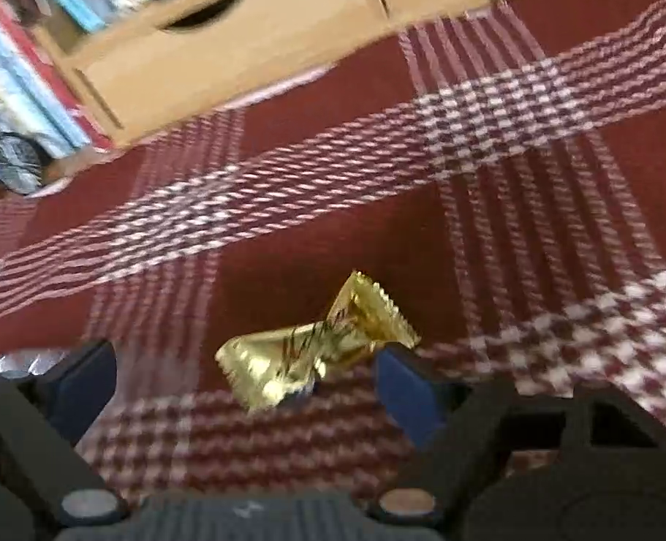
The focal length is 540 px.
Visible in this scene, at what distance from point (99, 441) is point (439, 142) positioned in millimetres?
226

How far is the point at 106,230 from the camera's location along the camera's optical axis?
34.3 cm

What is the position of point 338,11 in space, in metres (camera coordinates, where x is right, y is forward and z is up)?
(0.009, 0.377, 0.193)

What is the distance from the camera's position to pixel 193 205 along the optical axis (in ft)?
1.047

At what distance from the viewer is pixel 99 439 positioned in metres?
0.232

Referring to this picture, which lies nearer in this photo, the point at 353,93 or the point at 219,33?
the point at 353,93

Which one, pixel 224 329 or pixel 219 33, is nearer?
pixel 224 329

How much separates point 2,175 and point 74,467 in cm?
50.6

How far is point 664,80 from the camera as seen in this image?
23.1cm

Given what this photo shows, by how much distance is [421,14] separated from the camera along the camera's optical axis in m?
0.374

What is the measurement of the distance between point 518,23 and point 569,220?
0.168 m

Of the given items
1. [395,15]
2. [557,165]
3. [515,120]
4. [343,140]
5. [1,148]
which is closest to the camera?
[557,165]

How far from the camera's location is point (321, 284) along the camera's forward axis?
0.248 metres

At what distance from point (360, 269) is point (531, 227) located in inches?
3.09

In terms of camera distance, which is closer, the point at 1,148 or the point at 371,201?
the point at 371,201

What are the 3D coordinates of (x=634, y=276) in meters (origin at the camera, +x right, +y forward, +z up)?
(0.117, 0.188, -0.005)

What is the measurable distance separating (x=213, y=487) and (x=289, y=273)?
4.22 inches

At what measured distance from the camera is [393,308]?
21.5cm

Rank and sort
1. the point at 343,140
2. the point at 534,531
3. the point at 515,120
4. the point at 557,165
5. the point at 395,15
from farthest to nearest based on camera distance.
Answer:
the point at 395,15 → the point at 343,140 → the point at 515,120 → the point at 557,165 → the point at 534,531

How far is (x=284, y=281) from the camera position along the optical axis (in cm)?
25.7

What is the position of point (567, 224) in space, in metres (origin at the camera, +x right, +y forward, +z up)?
(0.100, 0.216, 0.017)

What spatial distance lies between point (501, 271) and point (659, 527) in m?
0.170

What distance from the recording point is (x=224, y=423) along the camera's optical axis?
21.7 cm
